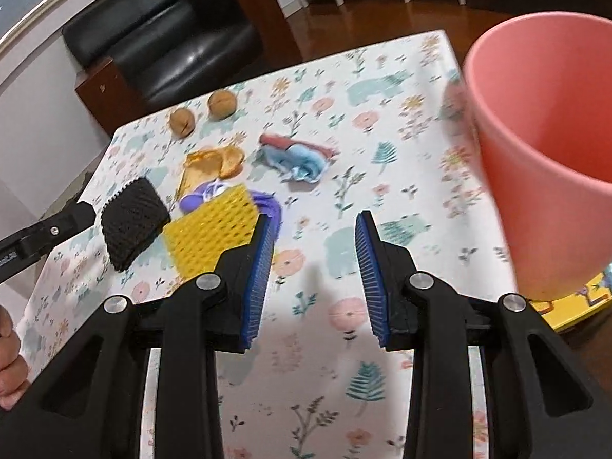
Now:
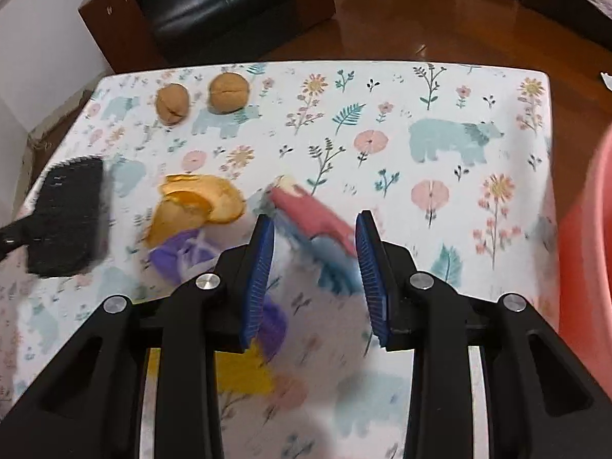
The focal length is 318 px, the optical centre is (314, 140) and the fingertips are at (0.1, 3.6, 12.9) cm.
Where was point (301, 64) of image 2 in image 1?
[270, 75]
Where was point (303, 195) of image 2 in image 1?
[282, 136]
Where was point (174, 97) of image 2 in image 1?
[183, 116]
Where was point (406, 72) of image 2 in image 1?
[341, 59]
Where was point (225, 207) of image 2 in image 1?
[231, 160]
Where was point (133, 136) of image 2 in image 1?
[154, 154]
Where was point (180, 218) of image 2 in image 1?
[201, 178]
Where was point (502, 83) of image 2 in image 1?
[408, 45]
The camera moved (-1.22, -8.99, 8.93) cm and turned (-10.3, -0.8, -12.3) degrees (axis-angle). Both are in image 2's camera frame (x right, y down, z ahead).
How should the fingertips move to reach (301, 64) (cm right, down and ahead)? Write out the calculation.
In image 1: (270, 75)
Lens distortion: small
Corrected for the turn = (270, 75) rotated by (10.3, 0.8, 12.3) degrees = (294, 5)
Disparity in y = 5 - 64 = -59 px
Pixels from centre = 5 - 140 = -135 px
Depth = (focal length × move down - pixels from centre × move ahead) / disparity = (318 × (-8.99) - (-135) × 8.93) / (-59) = (-2858.82 - (-1205.55)) / (-59) = -1653.27 / (-59) = 28.0 cm
Right of the camera = (x - centre x) × depth / focal length = (301 - 314) × 28.0 / 318 = -1.1 cm
Down from the camera = (y - centre y) × depth / focal length = (64 - 140) × 28.0 / 318 = -6.7 cm
Offset = (right, down, depth) - fingertips = (-1.1, -6.7, 28.0) - (0.1, 3.6, 12.9) = (-1.2, -10.3, 15.1) cm
Would the fingertips close on that exact spot? no
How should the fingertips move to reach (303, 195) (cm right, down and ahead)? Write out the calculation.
In image 1: (282, 136)
Lens distortion: small
Corrected for the turn = (282, 136) rotated by (10.3, 0.8, 12.3) degrees = (294, 72)
Disparity in y = 72 - 195 = -123 px
Pixels from centre = 72 - 140 = -68 px
Depth = (focal length × move down - pixels from centre × move ahead) / disparity = (318 × (-8.99) - (-68) × 8.93) / (-123) = (-2858.82 - (-607.24)) / (-123) = -2251.58 / (-123) = 18.3 cm
Right of the camera = (x - centre x) × depth / focal length = (303 - 314) × 18.3 / 318 = -0.6 cm
Down from the camera = (y - centre y) × depth / focal length = (195 - 140) × 18.3 / 318 = 3.2 cm
Offset = (right, down, depth) - fingertips = (-0.6, 3.2, 18.3) - (0.1, 3.6, 12.9) = (-0.7, -0.4, 5.4) cm
Would the fingertips close on that exact spot? no
